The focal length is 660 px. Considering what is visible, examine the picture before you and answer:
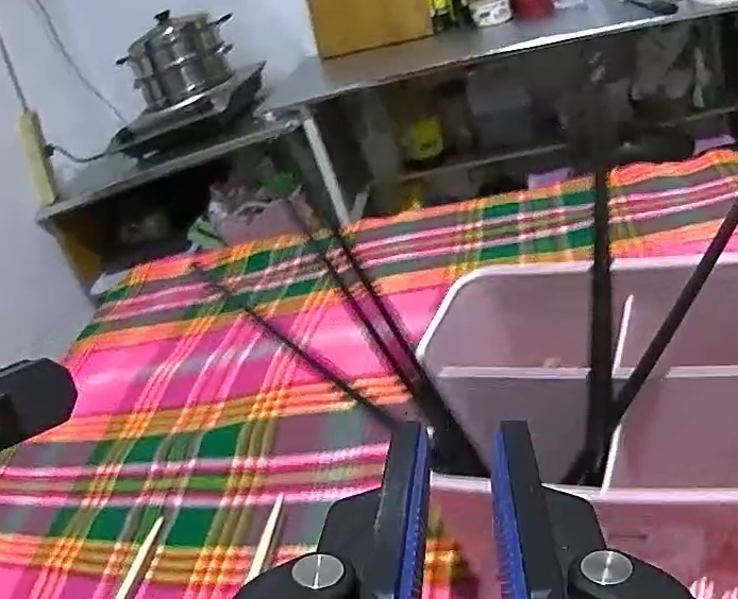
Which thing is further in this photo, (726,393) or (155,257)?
(155,257)

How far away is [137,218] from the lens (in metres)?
1.637

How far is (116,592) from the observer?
0.377 meters

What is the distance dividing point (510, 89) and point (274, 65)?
647 mm

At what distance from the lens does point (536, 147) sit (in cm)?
155.6

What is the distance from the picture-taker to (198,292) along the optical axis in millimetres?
713

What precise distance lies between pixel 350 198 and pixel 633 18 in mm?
734

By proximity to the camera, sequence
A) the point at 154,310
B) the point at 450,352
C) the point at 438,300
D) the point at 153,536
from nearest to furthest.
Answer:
the point at 450,352
the point at 153,536
the point at 438,300
the point at 154,310

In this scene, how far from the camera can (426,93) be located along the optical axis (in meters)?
1.575

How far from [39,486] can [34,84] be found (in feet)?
4.410

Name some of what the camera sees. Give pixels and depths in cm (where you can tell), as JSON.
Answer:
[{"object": "black chopsticks", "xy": [600, 287]}, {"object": "holder", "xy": [713, 512], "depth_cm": 18.5}]

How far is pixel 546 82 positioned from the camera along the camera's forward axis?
1525 mm

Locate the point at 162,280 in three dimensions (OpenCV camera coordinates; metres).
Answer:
(-0.254, -0.021, 0.775)

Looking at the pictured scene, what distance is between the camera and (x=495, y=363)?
298 millimetres

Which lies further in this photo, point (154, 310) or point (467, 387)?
point (154, 310)

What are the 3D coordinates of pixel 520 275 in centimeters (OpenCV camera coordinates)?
(6.5, -1.0, 27.7)

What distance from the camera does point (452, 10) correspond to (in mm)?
1511

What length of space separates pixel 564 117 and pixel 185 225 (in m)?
0.981
